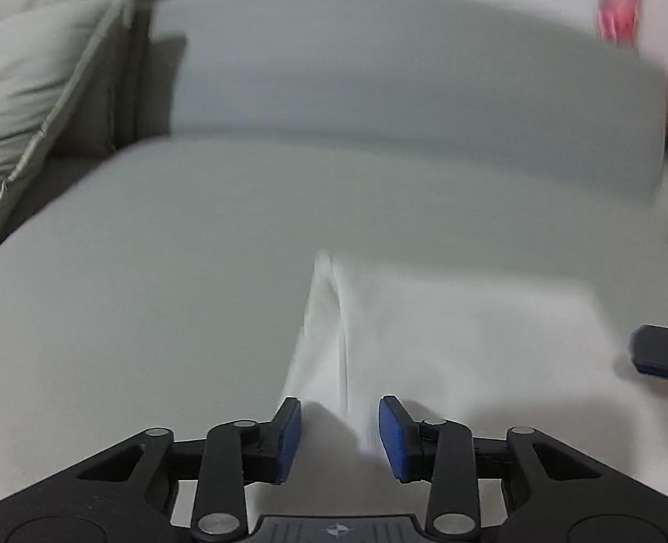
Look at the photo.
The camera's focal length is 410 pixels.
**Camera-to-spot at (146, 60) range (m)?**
0.559 m.

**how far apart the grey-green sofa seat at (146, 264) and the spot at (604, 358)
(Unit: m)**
0.348 m.

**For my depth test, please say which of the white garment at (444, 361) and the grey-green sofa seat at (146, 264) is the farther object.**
The grey-green sofa seat.

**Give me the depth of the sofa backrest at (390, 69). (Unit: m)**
0.504 m.

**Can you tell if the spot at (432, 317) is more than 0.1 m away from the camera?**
Yes.

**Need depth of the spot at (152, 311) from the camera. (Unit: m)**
0.251 m.

